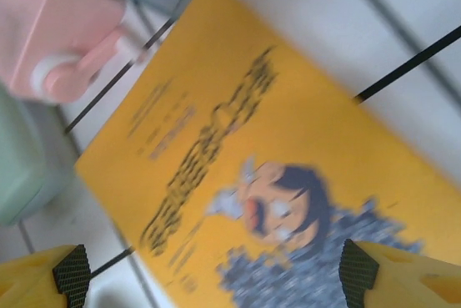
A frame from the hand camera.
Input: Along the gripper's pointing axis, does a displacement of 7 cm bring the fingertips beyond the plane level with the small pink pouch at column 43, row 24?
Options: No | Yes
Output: No
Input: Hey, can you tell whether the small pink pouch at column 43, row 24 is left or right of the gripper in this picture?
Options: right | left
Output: left
